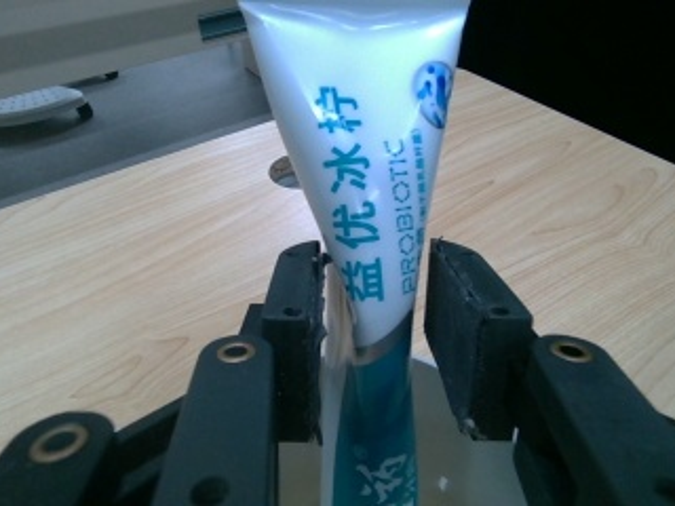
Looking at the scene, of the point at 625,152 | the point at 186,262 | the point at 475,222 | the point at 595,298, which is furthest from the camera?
the point at 625,152

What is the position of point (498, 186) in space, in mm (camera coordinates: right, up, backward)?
(121, 50, -345)

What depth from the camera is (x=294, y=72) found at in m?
0.066

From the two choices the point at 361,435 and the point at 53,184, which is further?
the point at 53,184

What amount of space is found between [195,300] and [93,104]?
6.207ft

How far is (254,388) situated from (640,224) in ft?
1.098

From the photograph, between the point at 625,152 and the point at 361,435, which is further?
the point at 625,152

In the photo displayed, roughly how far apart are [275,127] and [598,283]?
0.287m

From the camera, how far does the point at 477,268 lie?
0.091m

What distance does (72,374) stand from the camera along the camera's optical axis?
0.232 metres

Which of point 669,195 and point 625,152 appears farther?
point 625,152

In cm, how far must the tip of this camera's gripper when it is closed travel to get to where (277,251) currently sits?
18.9

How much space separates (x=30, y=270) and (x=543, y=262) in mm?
324

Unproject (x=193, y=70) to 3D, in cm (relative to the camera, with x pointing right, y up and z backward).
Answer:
(-65.1, 82.1, -203.9)

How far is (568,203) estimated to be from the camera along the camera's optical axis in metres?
0.331

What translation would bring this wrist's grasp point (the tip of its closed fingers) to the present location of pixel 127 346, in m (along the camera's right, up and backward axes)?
(-0.120, -0.043, -0.130)

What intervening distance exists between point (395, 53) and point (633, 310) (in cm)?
25.7

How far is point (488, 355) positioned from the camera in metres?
0.077

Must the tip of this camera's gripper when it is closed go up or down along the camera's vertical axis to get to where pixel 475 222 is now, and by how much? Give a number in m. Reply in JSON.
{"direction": "up", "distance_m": 0.029}

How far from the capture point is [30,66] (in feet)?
3.638

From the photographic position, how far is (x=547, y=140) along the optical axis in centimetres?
39.3

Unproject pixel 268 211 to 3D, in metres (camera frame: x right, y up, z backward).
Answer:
(-0.049, 0.029, -0.327)

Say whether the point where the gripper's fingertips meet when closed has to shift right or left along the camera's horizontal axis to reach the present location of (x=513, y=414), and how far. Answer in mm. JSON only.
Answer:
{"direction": "right", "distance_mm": 23}

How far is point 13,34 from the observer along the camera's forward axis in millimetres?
1053

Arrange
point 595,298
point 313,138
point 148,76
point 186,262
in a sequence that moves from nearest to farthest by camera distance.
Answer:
1. point 313,138
2. point 595,298
3. point 186,262
4. point 148,76

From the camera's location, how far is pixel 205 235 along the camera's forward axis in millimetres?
309

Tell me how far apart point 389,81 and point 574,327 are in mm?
231
